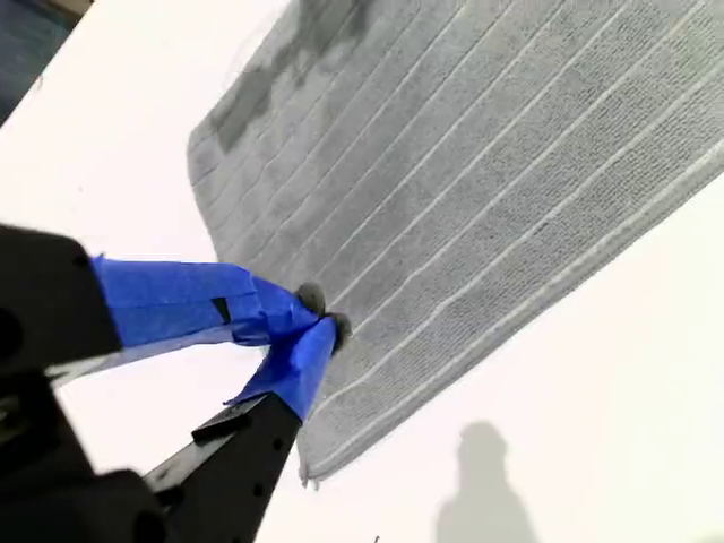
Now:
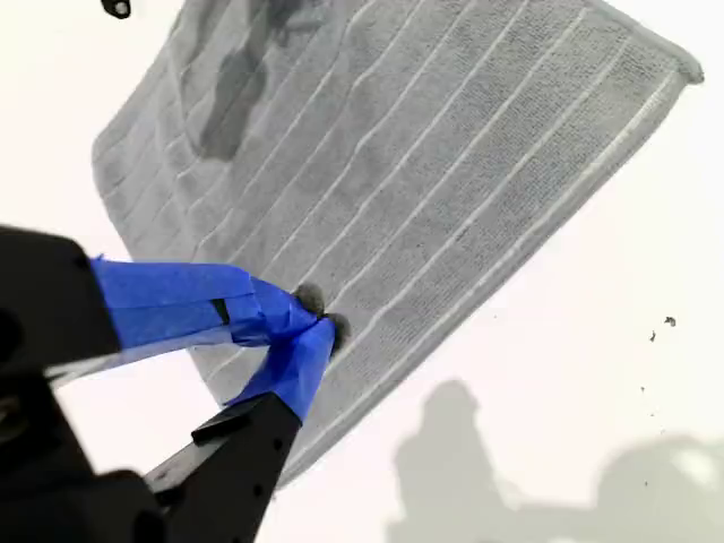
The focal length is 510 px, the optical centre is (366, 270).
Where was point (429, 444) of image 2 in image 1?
[497, 436]
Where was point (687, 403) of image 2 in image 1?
out of view
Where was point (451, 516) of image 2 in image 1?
[519, 516]
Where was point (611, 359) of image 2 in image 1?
[706, 345]
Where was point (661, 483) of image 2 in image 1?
out of view
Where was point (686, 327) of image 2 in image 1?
out of view
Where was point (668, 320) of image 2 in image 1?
out of view
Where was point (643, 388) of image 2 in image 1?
out of view
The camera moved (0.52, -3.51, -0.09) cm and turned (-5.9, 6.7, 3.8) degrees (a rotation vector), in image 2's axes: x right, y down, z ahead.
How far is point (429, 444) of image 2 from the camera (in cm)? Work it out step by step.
Same point in image 1: (497, 436)
Lens distortion: small
With the camera's turn undone = (497, 436) rotated by (5.9, -6.7, -3.8) degrees = (441, 370)
Parallax in y = 370 - 444 = -74 px
Pixels from centre = 370 - 270 = 100 px
Depth = (focal length * move down - pixels from centre * move ahead) / parallax = (510 * (-3.51) - 100 * (-0.09)) / (-74) = (-1790.1 - (-9)) / (-74) = -1781.1 / (-74) = 24.1 cm
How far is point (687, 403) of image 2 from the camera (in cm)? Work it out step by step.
Same point in image 1: out of view, so can't triangulate
Depth ~ 18.7 cm
